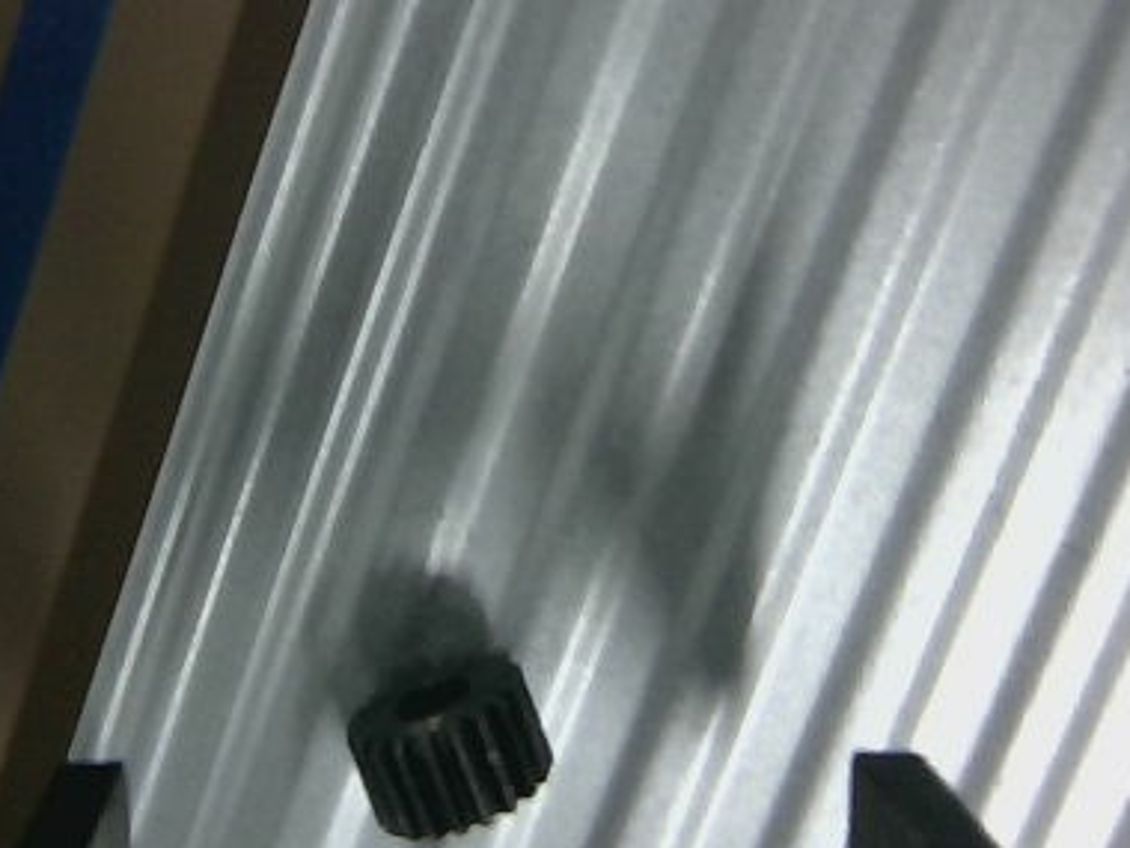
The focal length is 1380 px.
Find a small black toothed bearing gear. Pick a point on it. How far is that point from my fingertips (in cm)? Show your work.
Where the fingertips would meet: pixel (482, 807), depth ≈ 16.0 cm
Small black toothed bearing gear: pixel (450, 748), depth ≈ 15.3 cm
Ahead = object depth − fingertip depth = 15.3 − 16.0 = -0.7 cm
Right of the fingertips ≈ -0.4 cm
Down from the fingertips ≈ -0.9 cm
Distance = √(ahead² + right² + down²) = √((-0.7)² + (-0.4)² + (-0.9)²) = 1.2 cm
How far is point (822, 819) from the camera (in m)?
0.170
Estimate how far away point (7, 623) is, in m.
0.171
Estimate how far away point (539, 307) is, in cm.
16.3
